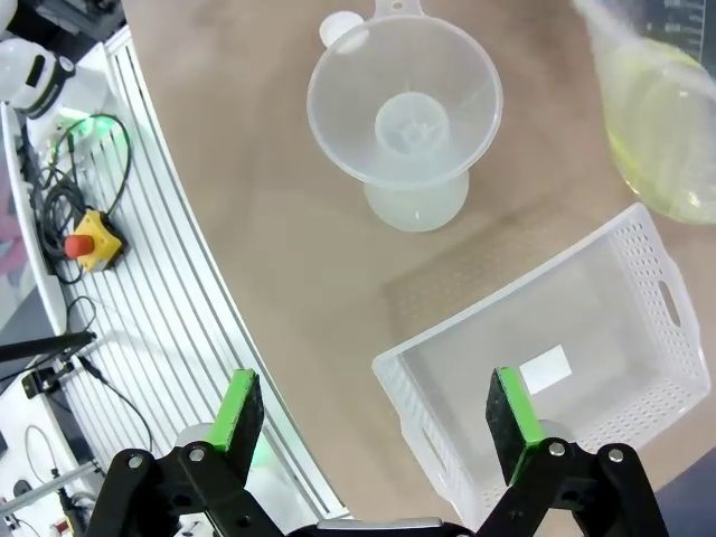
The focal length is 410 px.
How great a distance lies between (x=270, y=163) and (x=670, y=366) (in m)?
0.509

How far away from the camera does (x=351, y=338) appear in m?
0.412

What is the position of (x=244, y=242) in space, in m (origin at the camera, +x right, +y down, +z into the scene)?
(-0.128, -0.034, 0.430)

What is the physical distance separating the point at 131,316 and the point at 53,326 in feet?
0.552

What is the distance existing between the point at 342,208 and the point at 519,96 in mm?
229

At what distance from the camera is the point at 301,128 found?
421mm

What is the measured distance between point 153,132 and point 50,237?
1.003 feet

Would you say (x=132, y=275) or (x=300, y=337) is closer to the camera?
(x=300, y=337)

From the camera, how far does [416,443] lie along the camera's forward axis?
1.072 ft

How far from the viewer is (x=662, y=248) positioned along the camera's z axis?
297 millimetres

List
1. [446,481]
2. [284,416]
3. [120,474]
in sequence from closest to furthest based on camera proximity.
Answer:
[120,474] → [446,481] → [284,416]

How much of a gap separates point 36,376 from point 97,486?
25.2 cm

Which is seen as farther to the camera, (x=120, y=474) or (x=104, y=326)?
(x=104, y=326)

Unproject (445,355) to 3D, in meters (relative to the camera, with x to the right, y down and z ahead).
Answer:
(0.086, 0.083, 0.398)

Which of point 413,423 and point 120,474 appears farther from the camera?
point 413,423

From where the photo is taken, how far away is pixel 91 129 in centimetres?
61.0

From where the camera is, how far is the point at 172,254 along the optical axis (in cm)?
59.6

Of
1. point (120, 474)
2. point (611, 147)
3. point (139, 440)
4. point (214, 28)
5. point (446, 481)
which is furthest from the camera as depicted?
point (139, 440)

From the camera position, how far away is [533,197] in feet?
1.262

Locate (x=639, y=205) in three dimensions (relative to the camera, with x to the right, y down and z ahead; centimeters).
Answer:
(24.9, -6.1, 29.7)

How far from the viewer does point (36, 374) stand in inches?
23.53

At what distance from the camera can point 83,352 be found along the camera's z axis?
622 millimetres

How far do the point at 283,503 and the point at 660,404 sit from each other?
0.517 m
